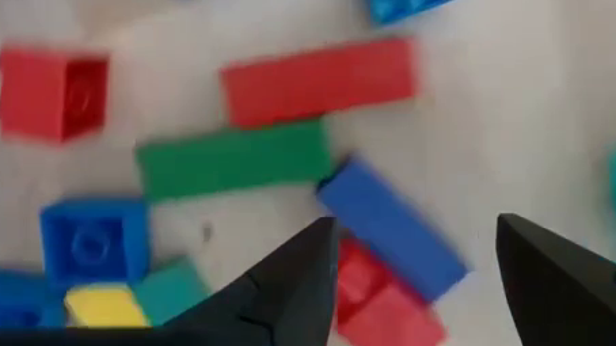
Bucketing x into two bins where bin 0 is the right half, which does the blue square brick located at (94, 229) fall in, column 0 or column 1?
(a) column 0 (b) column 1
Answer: b
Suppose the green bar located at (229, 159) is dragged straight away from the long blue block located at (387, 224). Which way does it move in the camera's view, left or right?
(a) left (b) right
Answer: a
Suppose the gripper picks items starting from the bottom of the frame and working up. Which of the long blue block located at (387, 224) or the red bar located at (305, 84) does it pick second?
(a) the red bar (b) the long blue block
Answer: a
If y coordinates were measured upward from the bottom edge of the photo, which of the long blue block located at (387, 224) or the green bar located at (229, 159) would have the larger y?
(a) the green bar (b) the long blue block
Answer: a
